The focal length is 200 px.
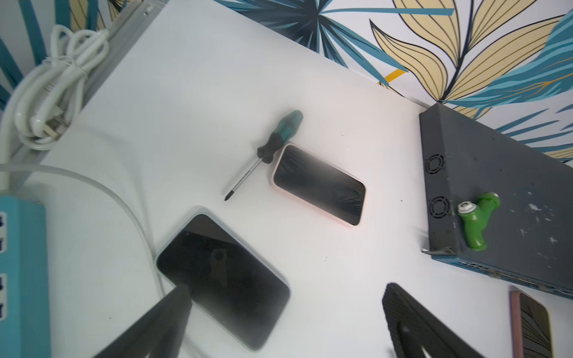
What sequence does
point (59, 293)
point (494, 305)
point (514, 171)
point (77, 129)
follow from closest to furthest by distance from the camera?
point (59, 293) → point (77, 129) → point (494, 305) → point (514, 171)

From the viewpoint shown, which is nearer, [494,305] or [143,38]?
[143,38]

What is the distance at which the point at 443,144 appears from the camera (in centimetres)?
37.2

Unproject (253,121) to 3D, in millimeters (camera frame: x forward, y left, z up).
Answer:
(314, 51, 83)

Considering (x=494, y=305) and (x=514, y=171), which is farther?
(x=514, y=171)

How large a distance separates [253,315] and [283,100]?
29.8cm

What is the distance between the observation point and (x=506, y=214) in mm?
362

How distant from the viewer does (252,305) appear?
227mm

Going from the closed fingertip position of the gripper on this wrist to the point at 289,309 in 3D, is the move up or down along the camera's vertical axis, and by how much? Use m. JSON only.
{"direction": "down", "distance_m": 0.099}

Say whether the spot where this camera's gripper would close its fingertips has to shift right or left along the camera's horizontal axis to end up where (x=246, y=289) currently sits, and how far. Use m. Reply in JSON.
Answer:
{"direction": "left", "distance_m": 0.046}

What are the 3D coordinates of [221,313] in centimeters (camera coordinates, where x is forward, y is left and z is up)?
(21.7, 7.0, -13.8)

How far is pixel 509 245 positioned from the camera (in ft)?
1.106

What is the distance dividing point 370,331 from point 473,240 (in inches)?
7.82

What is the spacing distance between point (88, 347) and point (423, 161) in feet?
1.757

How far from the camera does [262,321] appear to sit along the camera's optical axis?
0.737 ft

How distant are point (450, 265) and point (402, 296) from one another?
0.361 metres

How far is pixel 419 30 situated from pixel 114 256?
55.5cm

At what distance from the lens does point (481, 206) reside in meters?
0.323

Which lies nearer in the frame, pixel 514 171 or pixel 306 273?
pixel 306 273

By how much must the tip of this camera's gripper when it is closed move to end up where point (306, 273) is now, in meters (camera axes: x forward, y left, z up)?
(0.168, -0.026, -0.066)

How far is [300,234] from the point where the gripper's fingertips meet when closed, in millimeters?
185

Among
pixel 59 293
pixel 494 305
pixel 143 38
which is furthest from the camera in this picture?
pixel 494 305

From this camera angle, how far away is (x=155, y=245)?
224 mm

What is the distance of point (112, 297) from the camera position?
0.199 m

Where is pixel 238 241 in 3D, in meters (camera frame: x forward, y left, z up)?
(0.244, 0.058, -0.073)

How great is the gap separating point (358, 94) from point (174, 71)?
0.334m

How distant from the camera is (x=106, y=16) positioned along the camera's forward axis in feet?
1.103
